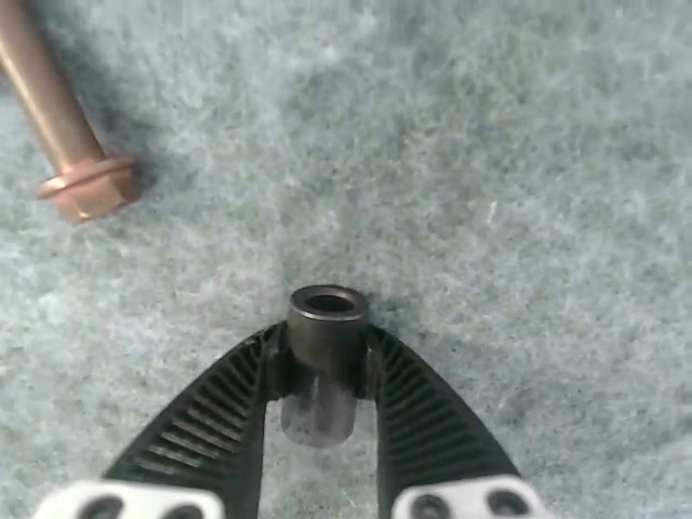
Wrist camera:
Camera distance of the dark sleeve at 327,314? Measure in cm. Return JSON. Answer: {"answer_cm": 10.2}
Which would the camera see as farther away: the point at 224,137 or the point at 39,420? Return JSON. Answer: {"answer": "point at 39,420"}
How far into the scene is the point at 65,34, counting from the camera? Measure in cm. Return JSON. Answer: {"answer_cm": 9.5}
